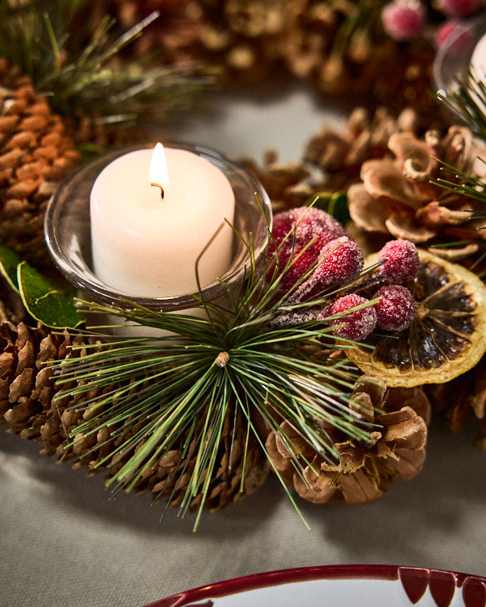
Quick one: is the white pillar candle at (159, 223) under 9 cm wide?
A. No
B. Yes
B. Yes
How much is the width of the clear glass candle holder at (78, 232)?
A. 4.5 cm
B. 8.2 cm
B. 8.2 cm
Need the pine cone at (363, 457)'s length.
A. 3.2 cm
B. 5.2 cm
B. 5.2 cm
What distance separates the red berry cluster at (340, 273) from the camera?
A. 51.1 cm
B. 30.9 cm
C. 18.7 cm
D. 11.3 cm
B. 30.9 cm
